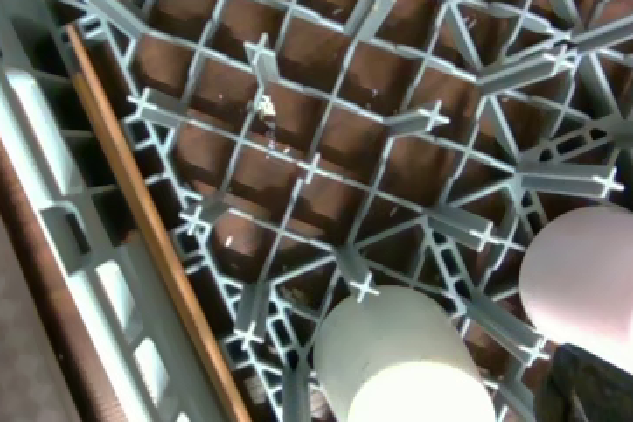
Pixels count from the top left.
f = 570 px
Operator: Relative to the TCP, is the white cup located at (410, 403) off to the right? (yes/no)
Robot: yes
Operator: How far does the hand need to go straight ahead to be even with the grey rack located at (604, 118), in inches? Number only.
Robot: 8.5
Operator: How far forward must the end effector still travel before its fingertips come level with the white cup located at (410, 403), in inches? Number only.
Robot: 3.7
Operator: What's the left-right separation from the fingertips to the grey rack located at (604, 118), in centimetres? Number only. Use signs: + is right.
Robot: +18.4
